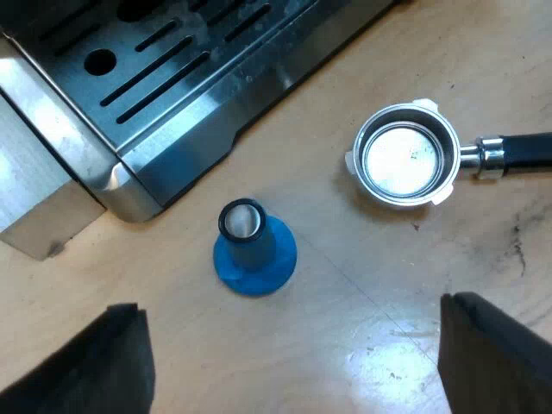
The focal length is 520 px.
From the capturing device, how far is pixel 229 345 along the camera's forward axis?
0.307 meters

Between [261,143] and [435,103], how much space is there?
0.120 metres

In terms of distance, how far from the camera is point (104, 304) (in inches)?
12.55

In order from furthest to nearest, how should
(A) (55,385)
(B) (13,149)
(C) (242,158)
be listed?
(C) (242,158) → (B) (13,149) → (A) (55,385)

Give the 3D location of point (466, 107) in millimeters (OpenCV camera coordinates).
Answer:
(122, -75, 351)

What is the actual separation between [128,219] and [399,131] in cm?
17.2

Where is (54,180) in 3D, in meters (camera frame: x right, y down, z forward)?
(-0.126, -0.022, 0.290)

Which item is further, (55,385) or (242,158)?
(242,158)

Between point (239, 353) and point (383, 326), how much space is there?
8.5 centimetres

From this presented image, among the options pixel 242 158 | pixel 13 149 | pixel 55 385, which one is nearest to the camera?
pixel 55 385

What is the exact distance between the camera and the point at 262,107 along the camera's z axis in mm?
328

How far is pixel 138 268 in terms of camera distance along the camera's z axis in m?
0.325

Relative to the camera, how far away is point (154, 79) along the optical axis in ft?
0.993

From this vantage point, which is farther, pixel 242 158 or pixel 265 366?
pixel 242 158

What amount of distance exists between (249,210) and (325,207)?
8.5 cm

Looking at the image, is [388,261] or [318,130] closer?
[388,261]

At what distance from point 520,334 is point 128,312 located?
0.247 feet

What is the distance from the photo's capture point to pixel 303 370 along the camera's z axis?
30.0 centimetres

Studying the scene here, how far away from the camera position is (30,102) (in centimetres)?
30.7

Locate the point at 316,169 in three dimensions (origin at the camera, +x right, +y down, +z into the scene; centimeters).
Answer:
(2.2, -3.3, 34.2)

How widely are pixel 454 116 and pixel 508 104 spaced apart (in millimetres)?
37

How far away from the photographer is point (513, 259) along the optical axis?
1.035 ft

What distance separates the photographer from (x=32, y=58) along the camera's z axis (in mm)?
311
